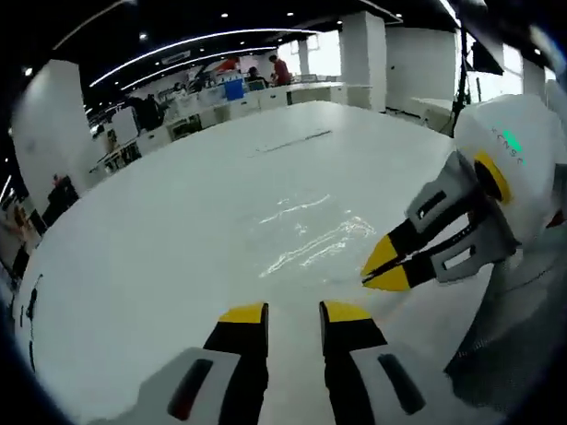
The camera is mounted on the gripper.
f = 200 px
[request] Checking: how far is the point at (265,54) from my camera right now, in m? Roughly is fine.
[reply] About 5.03 meters from the camera.
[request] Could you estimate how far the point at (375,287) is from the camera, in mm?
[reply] I'd estimate 148 millimeters.
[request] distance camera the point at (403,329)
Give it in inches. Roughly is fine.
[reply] The depth is 6 inches.
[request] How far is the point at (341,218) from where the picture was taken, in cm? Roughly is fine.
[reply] I'd say 29 centimeters.
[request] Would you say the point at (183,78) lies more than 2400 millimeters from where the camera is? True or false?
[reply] true
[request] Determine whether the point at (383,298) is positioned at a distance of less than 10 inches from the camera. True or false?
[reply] true
